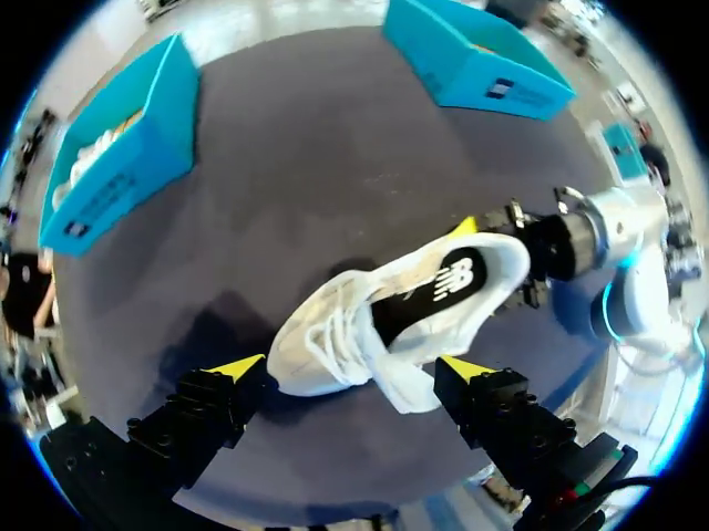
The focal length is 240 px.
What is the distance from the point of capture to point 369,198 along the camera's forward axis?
28.6 cm

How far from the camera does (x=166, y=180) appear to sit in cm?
25.4

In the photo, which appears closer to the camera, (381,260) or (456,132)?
(381,260)

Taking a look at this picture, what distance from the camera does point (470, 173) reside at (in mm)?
302

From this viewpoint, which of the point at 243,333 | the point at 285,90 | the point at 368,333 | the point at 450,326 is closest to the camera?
the point at 368,333

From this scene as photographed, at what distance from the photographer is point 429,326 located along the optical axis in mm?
235

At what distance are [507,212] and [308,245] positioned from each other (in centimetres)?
24.2

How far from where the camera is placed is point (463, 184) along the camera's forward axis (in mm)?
299

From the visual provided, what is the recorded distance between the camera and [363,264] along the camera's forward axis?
278 millimetres

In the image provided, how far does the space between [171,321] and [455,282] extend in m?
0.375

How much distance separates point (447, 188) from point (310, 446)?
40.6 cm

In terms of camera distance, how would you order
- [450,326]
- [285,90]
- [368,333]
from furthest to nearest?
1. [285,90]
2. [450,326]
3. [368,333]

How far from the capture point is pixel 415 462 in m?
0.260

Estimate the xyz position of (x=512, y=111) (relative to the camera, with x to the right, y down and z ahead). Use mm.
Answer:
(332, -333, 315)

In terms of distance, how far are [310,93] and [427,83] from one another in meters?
0.206

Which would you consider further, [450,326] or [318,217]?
[318,217]

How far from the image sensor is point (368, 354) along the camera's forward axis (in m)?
0.181

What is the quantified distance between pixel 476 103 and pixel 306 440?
0.609 m

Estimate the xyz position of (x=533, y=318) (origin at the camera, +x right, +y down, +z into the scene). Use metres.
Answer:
(0.294, 0.077, 0.293)

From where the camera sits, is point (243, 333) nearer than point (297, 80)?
Yes

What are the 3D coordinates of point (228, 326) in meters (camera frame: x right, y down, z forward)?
(-0.155, 0.070, 0.258)

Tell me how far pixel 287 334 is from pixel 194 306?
0.488 feet

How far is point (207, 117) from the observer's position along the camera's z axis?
27.6cm
